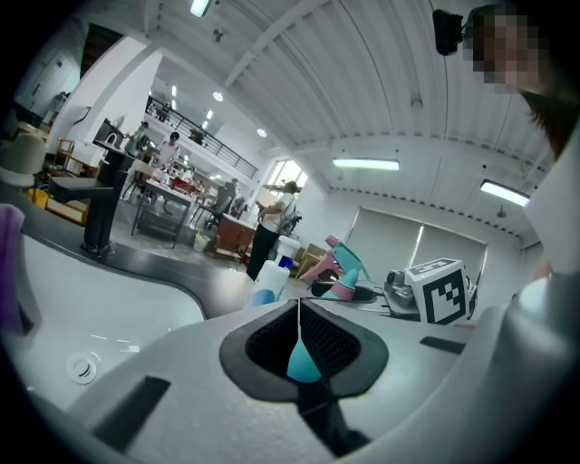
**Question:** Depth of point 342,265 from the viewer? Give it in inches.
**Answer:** Its depth is about 6.5 inches.

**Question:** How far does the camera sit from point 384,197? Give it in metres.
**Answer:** About 3.203 metres from the camera.

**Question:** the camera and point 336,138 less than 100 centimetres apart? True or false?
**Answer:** False

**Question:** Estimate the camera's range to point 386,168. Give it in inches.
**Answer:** Looks like 71.1 inches.

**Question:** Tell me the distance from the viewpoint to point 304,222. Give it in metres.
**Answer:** I'd estimate 4.484 metres.

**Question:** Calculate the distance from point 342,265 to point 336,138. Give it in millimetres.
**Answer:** Around 2774 millimetres.

